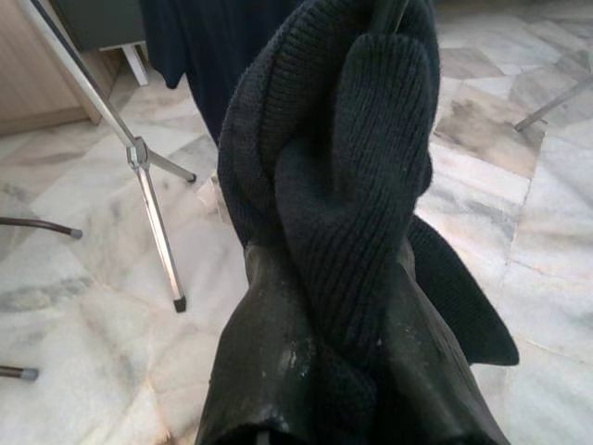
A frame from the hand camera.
From the lens, point (x=177, y=212) is about 107.9 cm away.
Comparing point (x=161, y=37) with point (x=61, y=238), the nearer to the camera is point (x=161, y=37).
Point (x=391, y=234) sits 5.8 cm from the camera.
The image puts point (x=16, y=209) at a depth of 116.7 cm.
